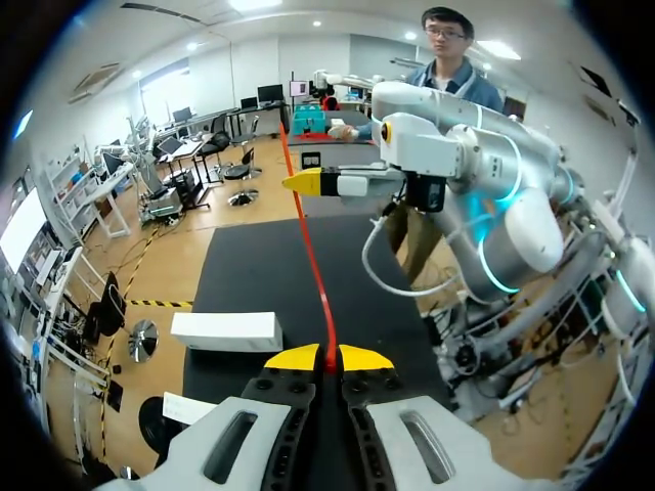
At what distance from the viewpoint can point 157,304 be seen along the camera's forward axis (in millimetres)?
1356

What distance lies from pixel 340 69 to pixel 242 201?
12.212 feet

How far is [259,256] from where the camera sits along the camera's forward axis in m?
0.73

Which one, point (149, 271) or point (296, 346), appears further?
point (149, 271)

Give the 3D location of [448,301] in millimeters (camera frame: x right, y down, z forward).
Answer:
(734, 305, 1210)

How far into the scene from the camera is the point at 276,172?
2.92 metres

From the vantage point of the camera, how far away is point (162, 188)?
2009 millimetres

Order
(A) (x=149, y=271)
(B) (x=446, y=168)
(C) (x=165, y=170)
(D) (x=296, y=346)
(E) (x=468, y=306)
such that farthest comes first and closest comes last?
(C) (x=165, y=170)
(A) (x=149, y=271)
(E) (x=468, y=306)
(D) (x=296, y=346)
(B) (x=446, y=168)

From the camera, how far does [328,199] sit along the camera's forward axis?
1941mm

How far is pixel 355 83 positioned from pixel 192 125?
4447 mm

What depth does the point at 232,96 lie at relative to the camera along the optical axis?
3609 mm

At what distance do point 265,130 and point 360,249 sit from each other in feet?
15.01

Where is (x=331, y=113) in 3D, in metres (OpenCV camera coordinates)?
(-0.021, -1.872, 2.464)

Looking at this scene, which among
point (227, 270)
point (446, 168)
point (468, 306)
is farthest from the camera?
point (468, 306)

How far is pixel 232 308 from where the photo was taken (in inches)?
22.91

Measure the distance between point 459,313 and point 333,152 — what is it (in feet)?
4.90

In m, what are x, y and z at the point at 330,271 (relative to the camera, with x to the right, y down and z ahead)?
(-0.008, 0.059, 0.693)

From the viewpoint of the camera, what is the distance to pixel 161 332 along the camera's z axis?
3.938 ft

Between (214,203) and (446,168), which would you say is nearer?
(446,168)

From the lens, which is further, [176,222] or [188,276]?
[176,222]

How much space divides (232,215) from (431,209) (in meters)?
2.33

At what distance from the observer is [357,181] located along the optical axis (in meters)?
0.21

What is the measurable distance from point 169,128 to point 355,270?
576.6 centimetres
